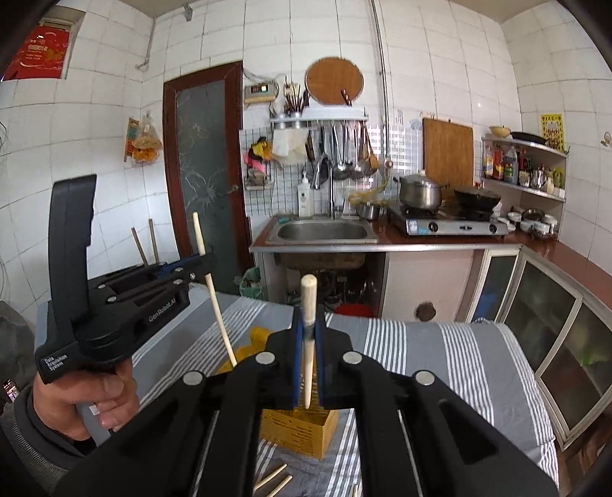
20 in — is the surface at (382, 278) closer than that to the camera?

No.

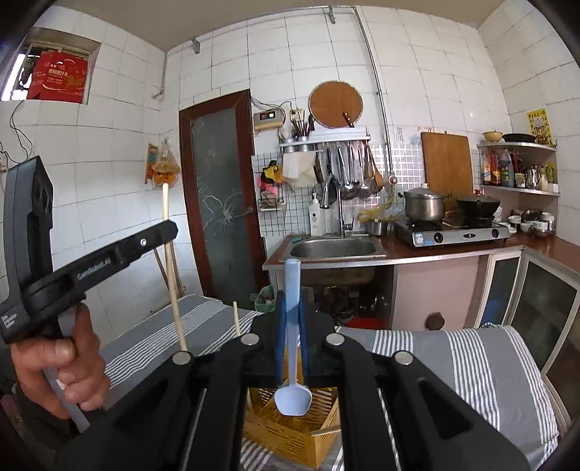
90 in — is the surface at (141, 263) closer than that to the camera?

Yes.

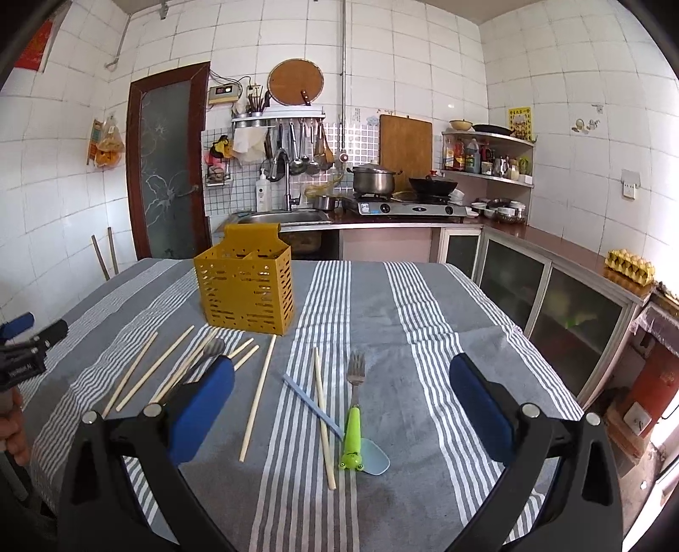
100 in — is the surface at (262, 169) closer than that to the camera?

Yes.

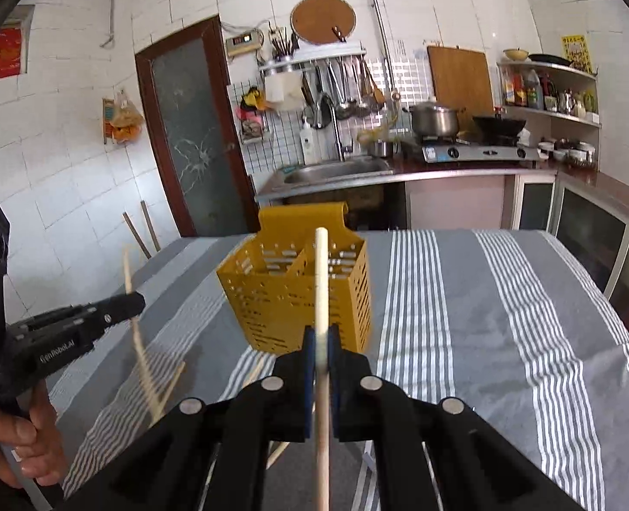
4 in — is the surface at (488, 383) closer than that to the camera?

No.

